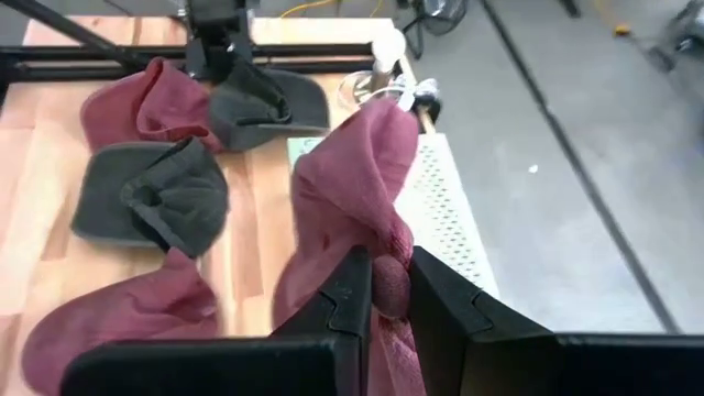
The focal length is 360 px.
In camera coordinates, the surface at (516, 31) has a depth of 2.51 meters.
The distance between the camera and the surface at (669, 158) comes out to 2.10 meters.
The distance separating the surface at (222, 144) and the surface at (160, 249) is roughly 0.20 meters.
